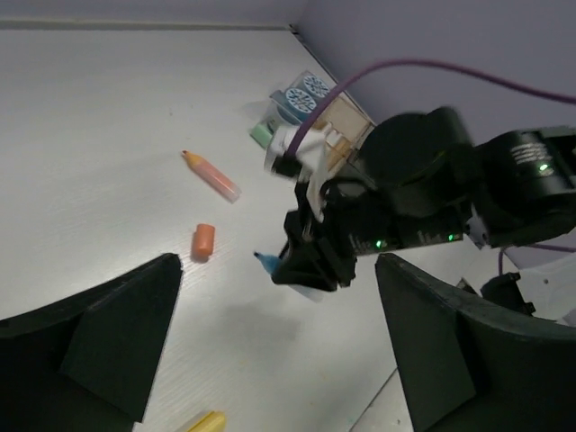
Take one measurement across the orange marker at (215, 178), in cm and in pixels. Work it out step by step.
Actual span ≈ 10.2 cm
Edge pixels: (183, 151), (237, 196)
Span in pixels = sqrt((237 - 183)^2 + (196 - 151)^2) = 70 px
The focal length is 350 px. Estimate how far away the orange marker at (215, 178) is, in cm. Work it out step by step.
Distance from the camera = focal length * actual span / span in pixels = 350 * 10.2 / 70 = 51.0 cm
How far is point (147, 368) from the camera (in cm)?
11.9
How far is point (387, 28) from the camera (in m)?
0.779
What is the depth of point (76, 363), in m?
0.081
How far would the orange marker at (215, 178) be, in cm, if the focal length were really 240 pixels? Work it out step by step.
Distance from the camera = focal length * actual span / span in pixels = 240 * 10.2 / 70 = 35.0 cm
